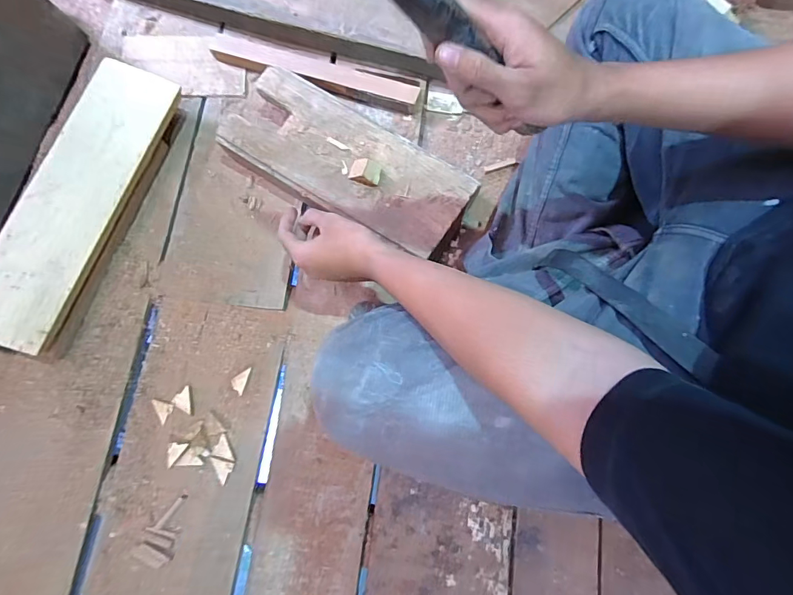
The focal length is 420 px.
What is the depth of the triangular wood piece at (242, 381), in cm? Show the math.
Endpoints: (249, 367), (239, 396)
Physical size ~ 4.1 cm
Size in the image = sqrt((249 - 239)**2 + (396 - 367)**2) = 31 px
Depth = focal length * physical size / size in the image = 420 * 4.1 / 31 = 55.5 cm
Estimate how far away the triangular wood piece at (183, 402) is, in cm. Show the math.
Endpoints: (187, 386), (187, 414)
Physical size ~ 3.7 cm
Size in the image = 414 - 386 = 28 px
Depth = focal length * physical size / size in the image = 420 * 3.7 / 28 = 55.5 cm
